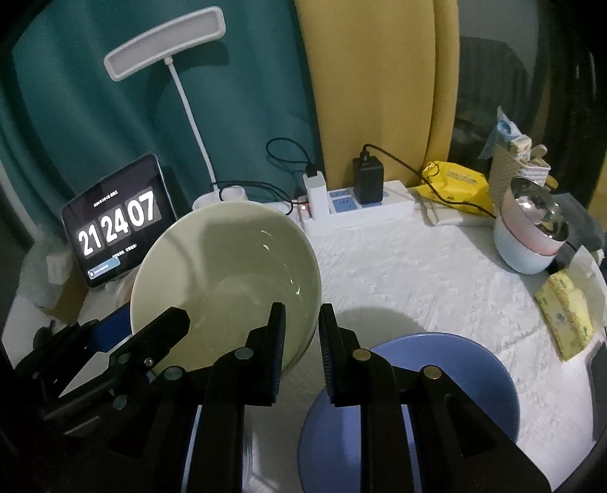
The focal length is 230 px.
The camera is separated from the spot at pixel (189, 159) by 34.9 centimeters.
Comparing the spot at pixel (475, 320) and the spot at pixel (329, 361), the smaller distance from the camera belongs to the spot at pixel (329, 361).
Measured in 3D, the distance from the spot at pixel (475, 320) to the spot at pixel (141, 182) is 53.3 centimeters.
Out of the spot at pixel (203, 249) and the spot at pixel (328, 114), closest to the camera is the spot at pixel (203, 249).
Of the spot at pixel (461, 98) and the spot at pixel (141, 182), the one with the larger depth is the spot at pixel (461, 98).
